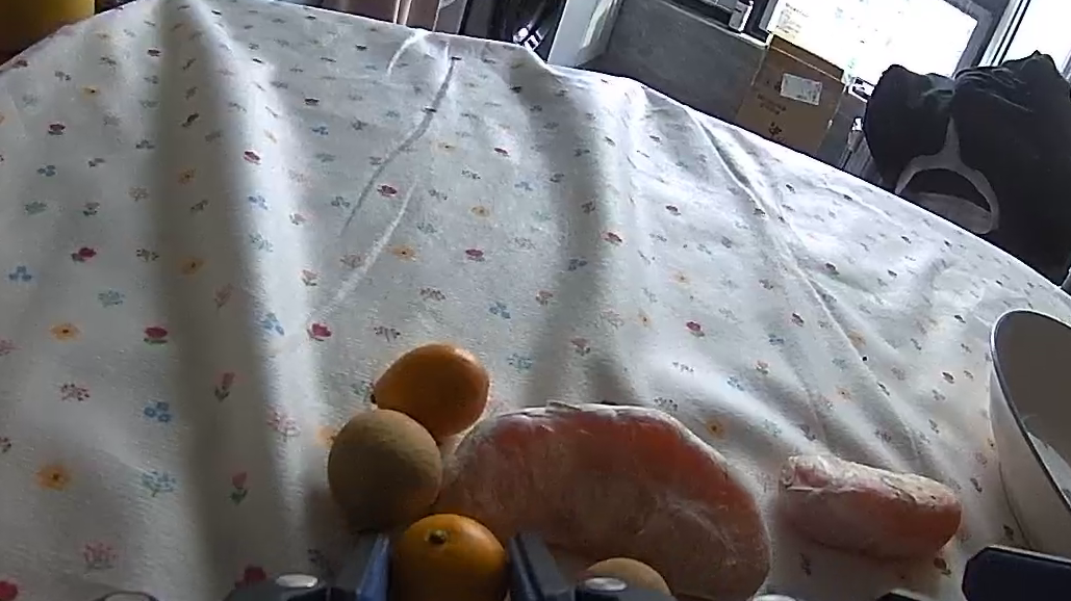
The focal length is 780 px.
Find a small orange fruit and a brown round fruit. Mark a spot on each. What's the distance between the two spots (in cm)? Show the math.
Small orange fruit: at (447, 562), depth ≈ 14.3 cm
Brown round fruit: at (383, 459), depth ≈ 17.0 cm
Difference across the image ≈ 2.2 cm
Depth difference = 17.0 − 14.3 = 2.7 cm
Total distance = √(difference across the image² + depth difference²) = √(2.2² + 2.7²) = 3.5 cm
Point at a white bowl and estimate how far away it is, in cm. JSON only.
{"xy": [1065, 401], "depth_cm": 29.9}
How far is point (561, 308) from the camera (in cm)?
26.1
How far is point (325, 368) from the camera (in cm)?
21.3
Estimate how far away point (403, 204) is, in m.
0.29
